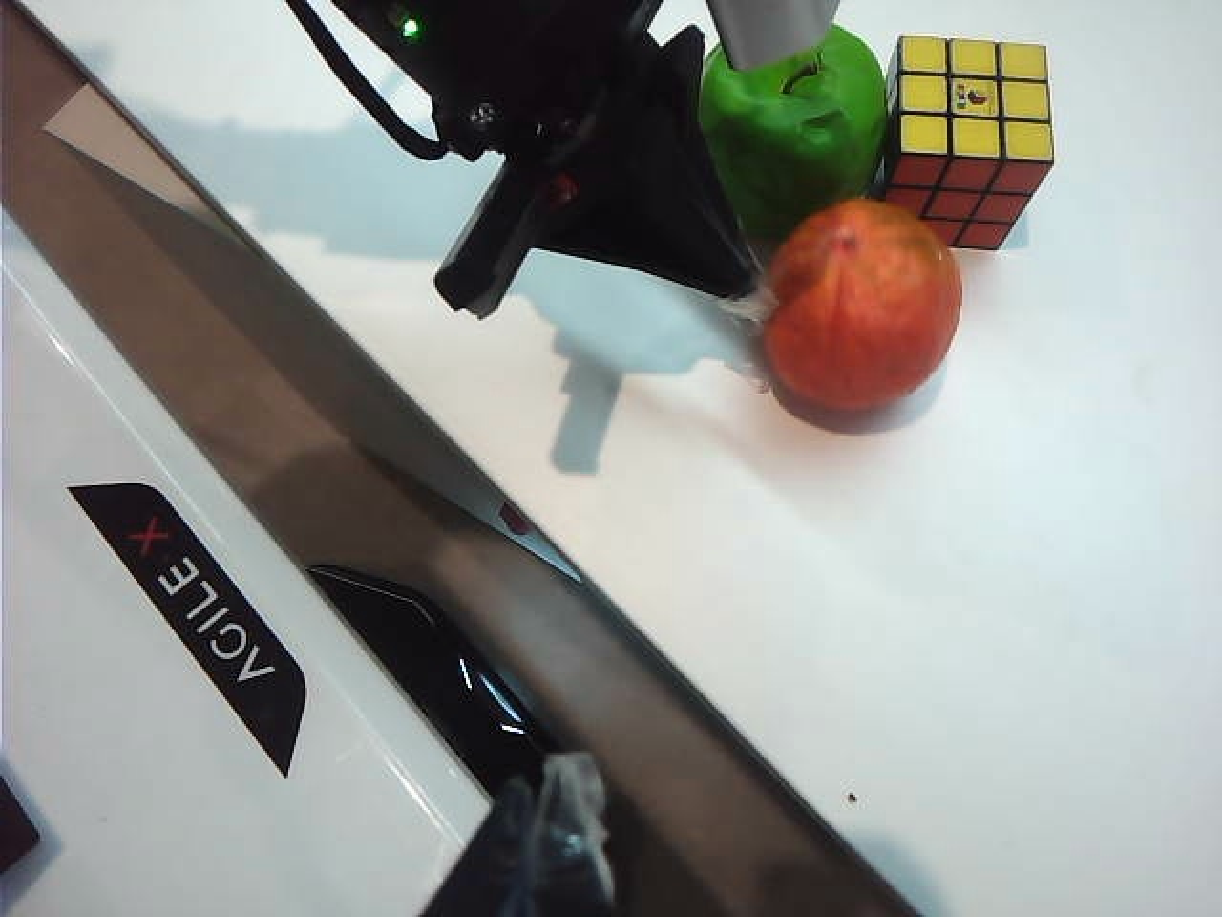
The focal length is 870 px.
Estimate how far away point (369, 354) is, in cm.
36.7
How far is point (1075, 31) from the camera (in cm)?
41.2
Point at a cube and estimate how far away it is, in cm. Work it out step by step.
Position in the image: (969, 109)
Edge pixels: (888, 136), (1052, 150)
Span in pixels = sqrt((1052 - 888)^2 + (150 - 136)^2) = 165 px
True span ≈ 5.9 cm
Depth = focal length * true span / span in pixels = 870 * 5.9 / 165 = 31.1 cm
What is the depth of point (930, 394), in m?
0.355
